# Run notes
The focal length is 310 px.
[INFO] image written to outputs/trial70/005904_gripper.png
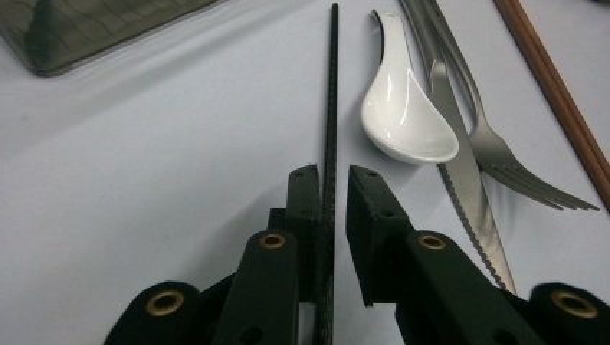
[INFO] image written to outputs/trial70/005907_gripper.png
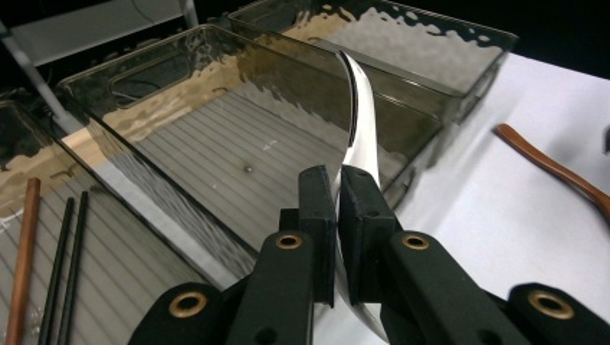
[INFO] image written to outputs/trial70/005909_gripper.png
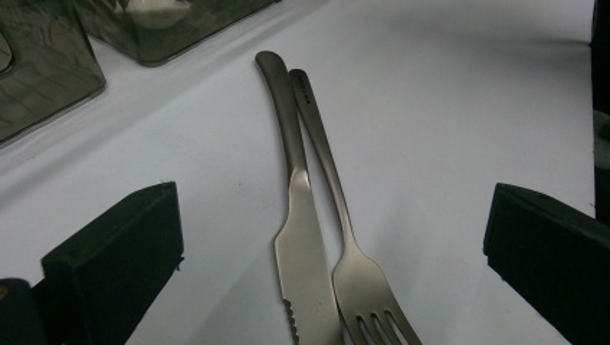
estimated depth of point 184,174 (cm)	14.9
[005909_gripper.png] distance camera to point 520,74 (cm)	25.2
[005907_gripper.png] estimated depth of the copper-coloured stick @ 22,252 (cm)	22.1
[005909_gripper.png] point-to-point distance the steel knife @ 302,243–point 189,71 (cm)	13.5
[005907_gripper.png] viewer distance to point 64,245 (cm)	22.8
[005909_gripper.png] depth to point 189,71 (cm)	19.7
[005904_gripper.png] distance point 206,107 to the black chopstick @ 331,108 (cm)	5.9
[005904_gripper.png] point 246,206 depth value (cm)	12.1
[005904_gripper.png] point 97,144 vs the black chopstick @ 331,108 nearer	point 97,144
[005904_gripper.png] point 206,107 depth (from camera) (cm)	14.3
